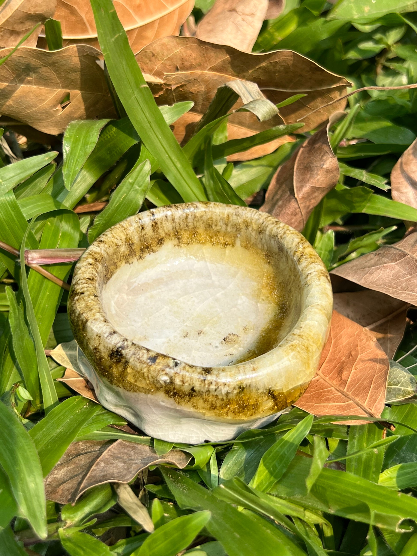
Before the grasp: does the bowl rim fit within a 20 cm grip aperture? (Y/N)
Y.
I need to know which is nearer the camera, the bowl rim or the glazed bowl. Tell me briefly.
The bowl rim is the nearer one.
Before I pick it up, is the glazed bowl wider than 22 cm? (Y/N)
N.
